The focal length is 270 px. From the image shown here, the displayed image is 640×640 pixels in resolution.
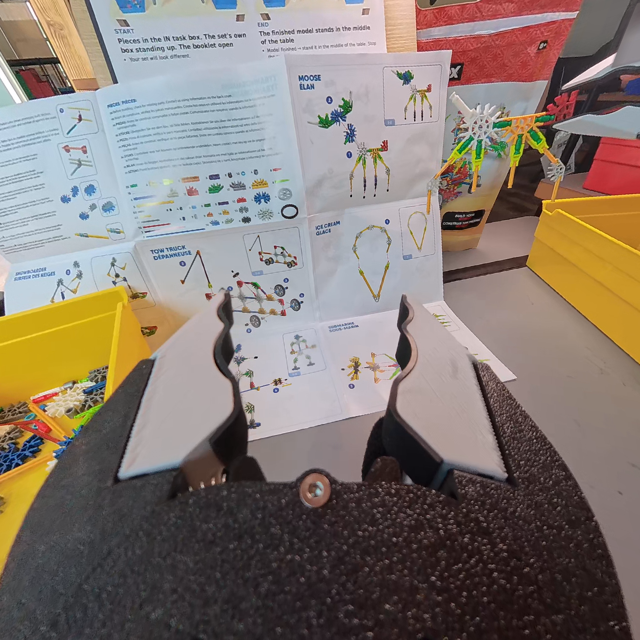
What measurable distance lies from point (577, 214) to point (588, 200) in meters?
0.021

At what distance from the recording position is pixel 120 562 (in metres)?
0.043

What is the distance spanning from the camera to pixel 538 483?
2.25 inches

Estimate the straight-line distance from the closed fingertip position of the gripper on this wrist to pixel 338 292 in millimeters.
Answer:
220

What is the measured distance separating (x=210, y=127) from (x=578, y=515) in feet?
1.168

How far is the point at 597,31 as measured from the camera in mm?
2177

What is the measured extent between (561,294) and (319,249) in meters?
0.358

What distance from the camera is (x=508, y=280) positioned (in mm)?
430

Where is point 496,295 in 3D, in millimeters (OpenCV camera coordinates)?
(265, -37, 404)

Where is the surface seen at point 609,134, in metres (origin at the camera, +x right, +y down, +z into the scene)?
(0.251, -0.161, 0.233)

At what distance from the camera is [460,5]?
0.986 feet

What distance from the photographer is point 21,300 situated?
0.314 m

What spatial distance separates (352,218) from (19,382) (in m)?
0.420

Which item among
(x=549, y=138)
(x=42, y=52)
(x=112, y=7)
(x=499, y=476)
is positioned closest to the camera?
(x=499, y=476)

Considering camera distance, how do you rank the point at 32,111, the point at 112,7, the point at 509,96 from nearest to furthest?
the point at 112,7 → the point at 32,111 → the point at 509,96

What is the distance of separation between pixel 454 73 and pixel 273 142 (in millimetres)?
267

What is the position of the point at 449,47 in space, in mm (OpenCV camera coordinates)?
(154, -325, 321)

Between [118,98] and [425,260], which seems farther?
[425,260]

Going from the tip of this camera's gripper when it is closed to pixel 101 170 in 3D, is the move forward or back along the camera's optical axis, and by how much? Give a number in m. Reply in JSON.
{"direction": "forward", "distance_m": 0.120}

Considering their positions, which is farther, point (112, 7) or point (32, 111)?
point (32, 111)

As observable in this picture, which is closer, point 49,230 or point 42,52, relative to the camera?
point 49,230

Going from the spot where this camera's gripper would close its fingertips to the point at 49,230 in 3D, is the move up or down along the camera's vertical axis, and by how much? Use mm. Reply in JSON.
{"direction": "up", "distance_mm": 84}

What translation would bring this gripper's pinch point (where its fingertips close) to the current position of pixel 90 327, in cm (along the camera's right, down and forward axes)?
(-25.5, 2.2, 14.6)

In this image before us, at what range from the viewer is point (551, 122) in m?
0.287

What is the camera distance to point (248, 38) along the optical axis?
0.271 m

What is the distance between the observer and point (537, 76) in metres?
0.327

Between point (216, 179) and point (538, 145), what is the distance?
326mm
